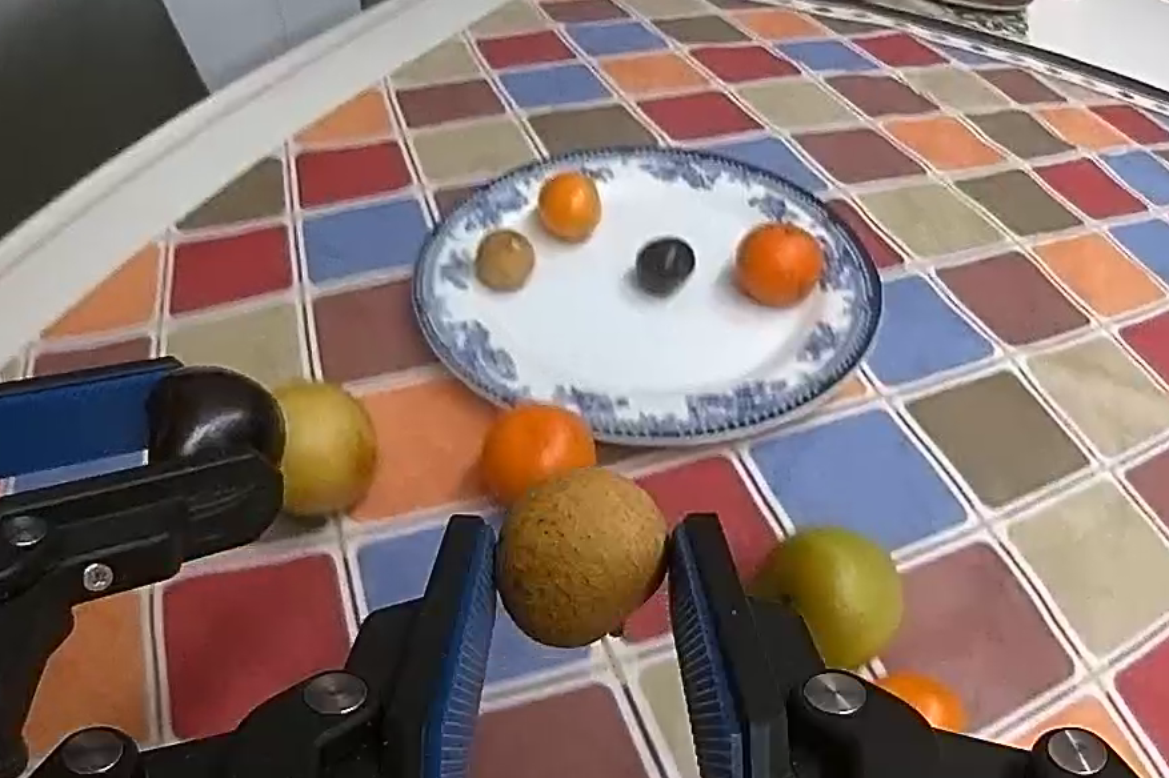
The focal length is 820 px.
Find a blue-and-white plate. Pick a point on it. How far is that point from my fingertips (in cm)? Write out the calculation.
Where the fingertips would meet: pixel (588, 544), depth ≈ 12.9 cm
Blue-and-white plate: pixel (691, 365), depth ≈ 34.8 cm
Forward = object depth - fingertip depth = 34.8 - 12.9 = 21.9 cm
Right of the fingertips ≈ 4.6 cm
Down from the fingertips ≈ -1.6 cm
Distance = √(forward² + right² + down²) = √(21.9² + 4.6² + (-1.6)²) = 22.4 cm
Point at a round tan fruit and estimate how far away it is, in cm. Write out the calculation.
Pixel: (580, 552)
Edges: (514, 620), (640, 488)
Size in pixels = √((640 - 514)² + (620 - 488)²) = 182 px
Real size ≈ 2.7 cm
Depth = focal length · real size / size in pixels = 820 · 2.7 / 182 = 12.2 cm
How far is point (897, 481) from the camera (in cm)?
30.2
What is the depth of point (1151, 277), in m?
0.404
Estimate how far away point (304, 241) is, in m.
0.425
